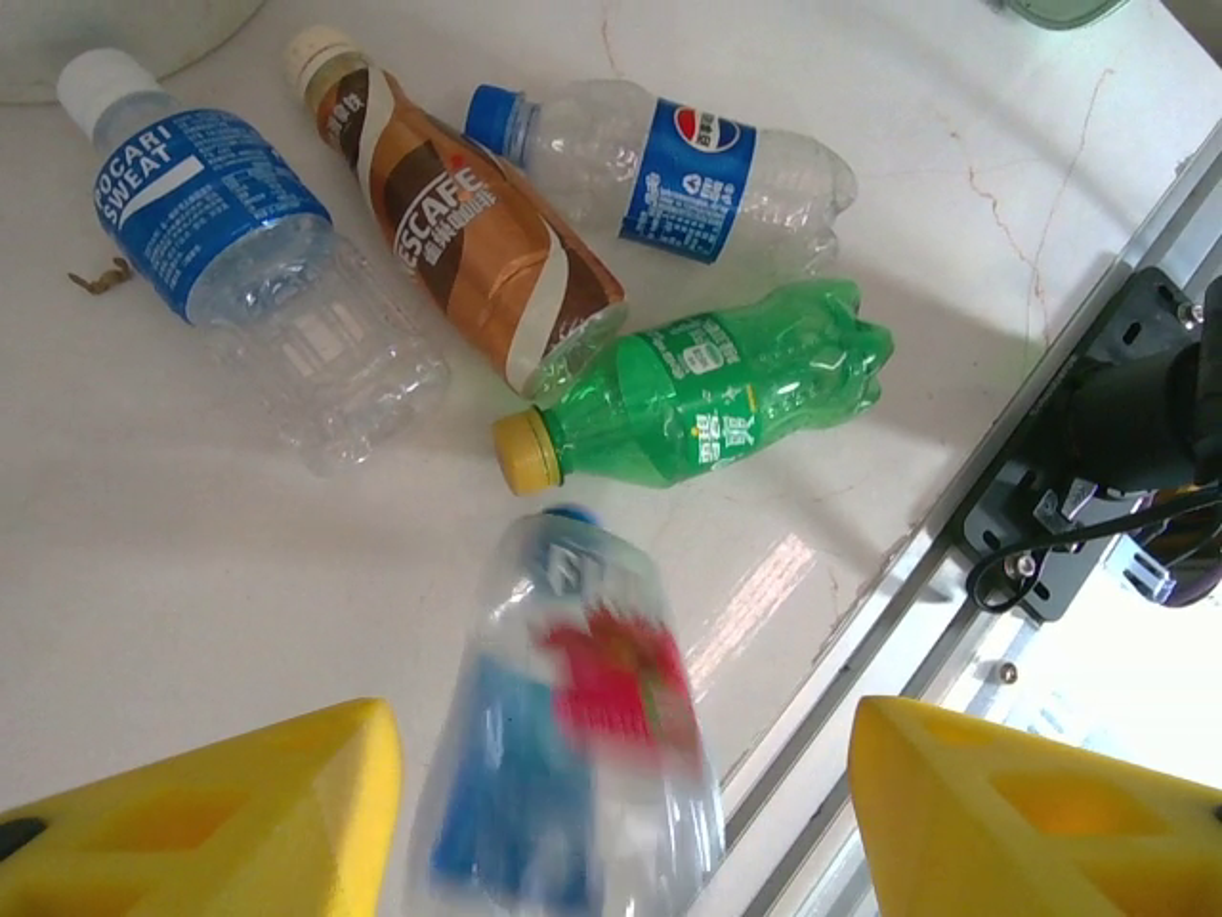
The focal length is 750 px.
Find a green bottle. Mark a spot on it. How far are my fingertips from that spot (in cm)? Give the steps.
Where the fingertips would meet: pixel (624, 737), depth ≈ 9.4 cm
Green bottle: pixel (736, 392), depth ≈ 27.2 cm
Forward = object depth - fingertip depth = 27.2 - 9.4 = 17.8 cm
Right of the fingertips ≈ 4.3 cm
Down from the fingertips ≈ -5.8 cm
Distance = sqrt(forward^2 + right^2 + down^2) = sqrt(17.8^2 + 4.3^2 + (-5.8)^2) = 19.2 cm
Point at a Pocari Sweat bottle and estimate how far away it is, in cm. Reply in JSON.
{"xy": [210, 211], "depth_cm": 23.6}
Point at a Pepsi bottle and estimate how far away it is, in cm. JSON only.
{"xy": [688, 163], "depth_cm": 28.5}
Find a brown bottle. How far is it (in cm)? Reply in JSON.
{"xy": [468, 220], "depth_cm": 26.1}
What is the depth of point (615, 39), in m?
0.35
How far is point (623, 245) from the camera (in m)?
0.34
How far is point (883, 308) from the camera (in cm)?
36.3
